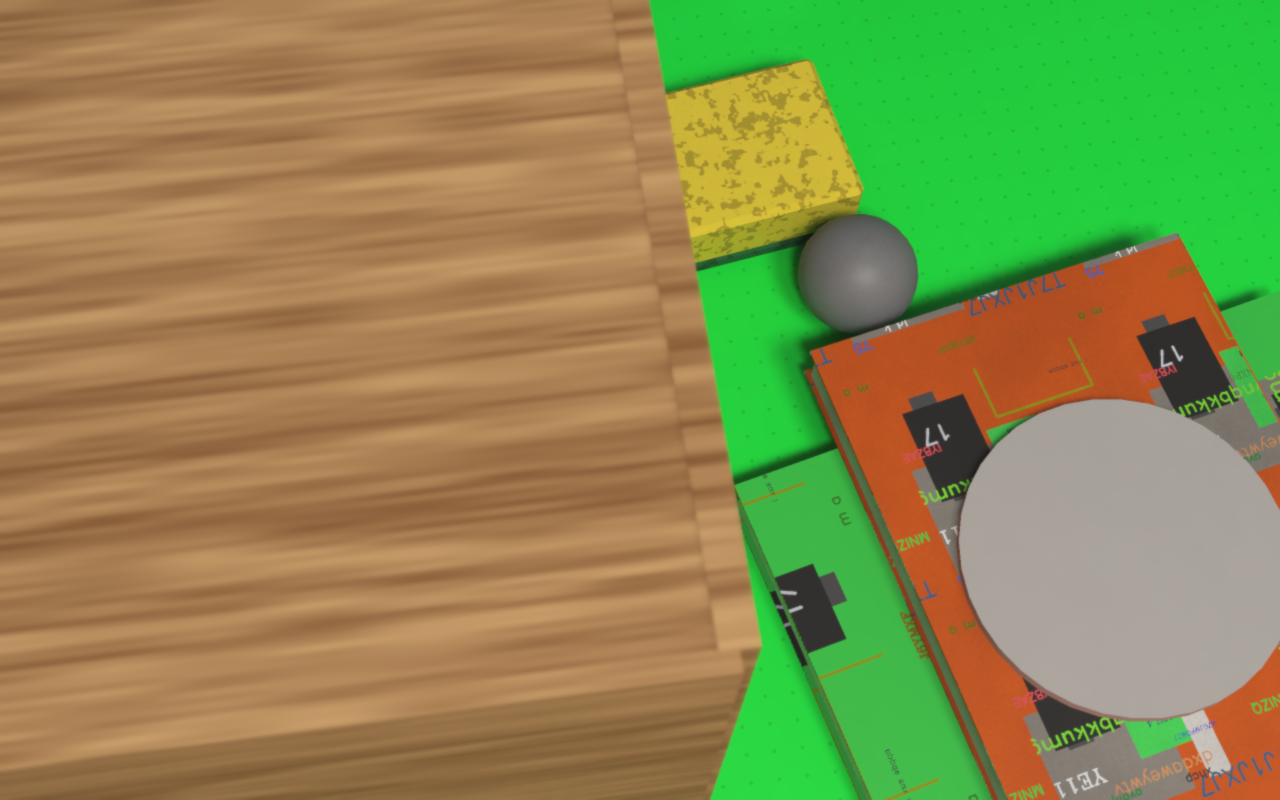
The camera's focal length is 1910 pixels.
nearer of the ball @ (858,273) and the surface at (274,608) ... The surface at (274,608)
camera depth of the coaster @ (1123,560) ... 0.58 meters
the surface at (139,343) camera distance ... 0.30 meters
